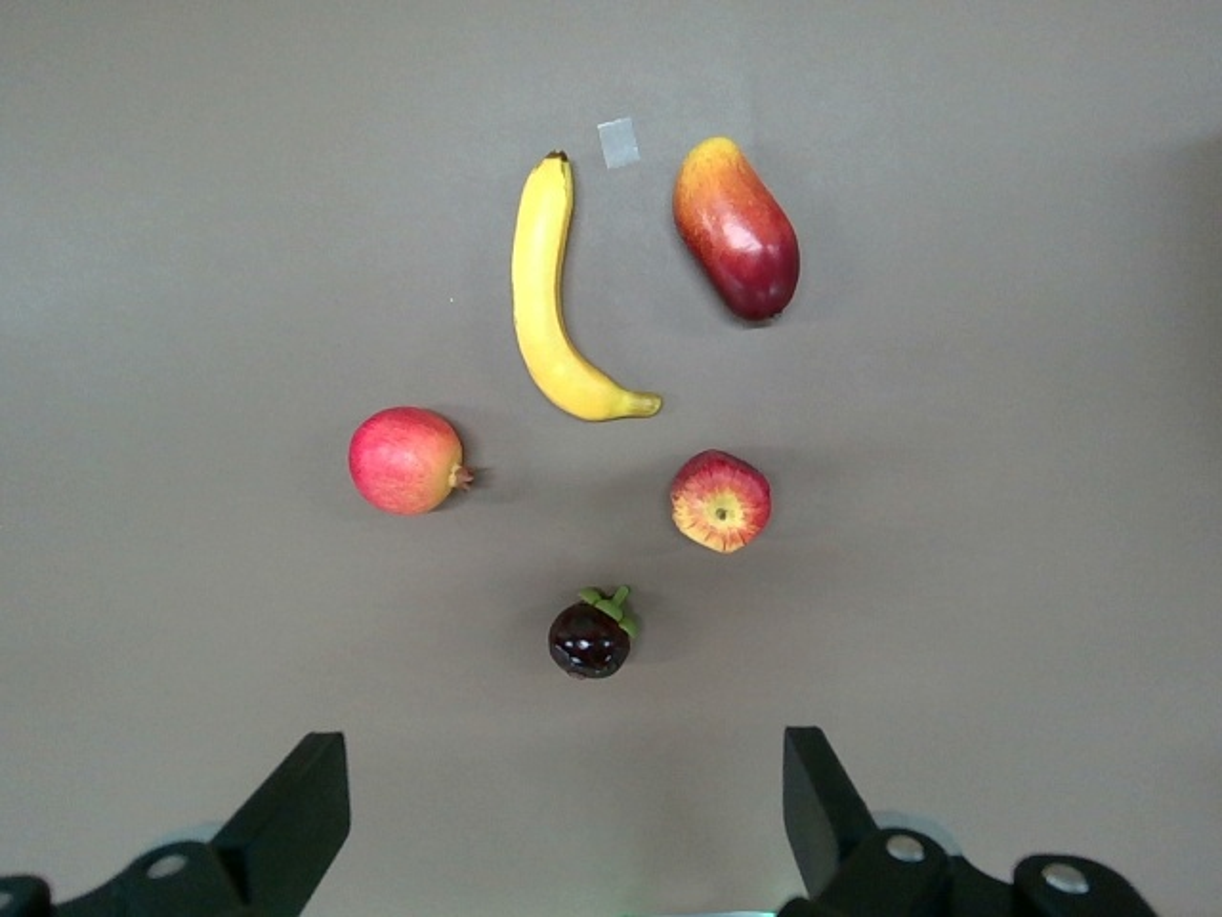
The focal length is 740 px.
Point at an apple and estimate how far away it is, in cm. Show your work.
Position in the image: (718, 503)
Endpoints: (674, 479), (765, 524)
Size in pixels = sqrt((765 - 674)^2 + (524 - 479)^2) = 102 px
Physical size: about 7.0 cm
Distance from the camera = focal length * physical size / size in pixels = 740 * 7.0 / 102 = 50.8 cm
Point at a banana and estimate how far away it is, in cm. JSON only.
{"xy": [545, 287], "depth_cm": 51.7}
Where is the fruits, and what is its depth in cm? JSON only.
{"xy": [589, 642], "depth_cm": 54.1}
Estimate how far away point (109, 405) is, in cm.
58.0
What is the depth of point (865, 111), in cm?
50.0
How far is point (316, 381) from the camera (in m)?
0.565
